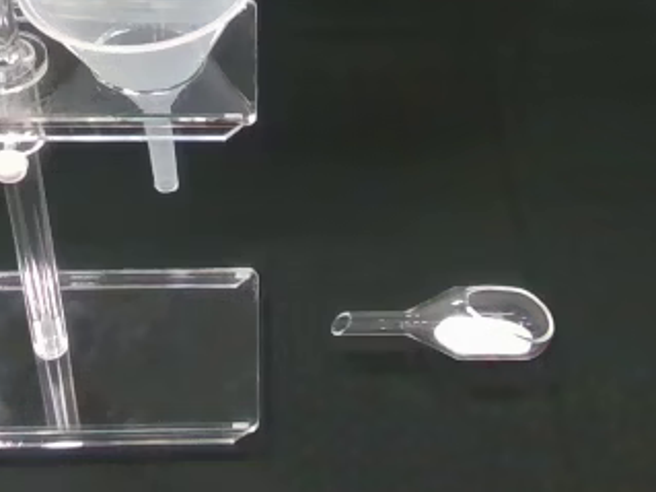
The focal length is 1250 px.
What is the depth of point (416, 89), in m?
0.76
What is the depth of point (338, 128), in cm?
72.6
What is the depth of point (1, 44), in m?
0.47
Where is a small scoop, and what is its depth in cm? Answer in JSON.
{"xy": [465, 324], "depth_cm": 60.8}
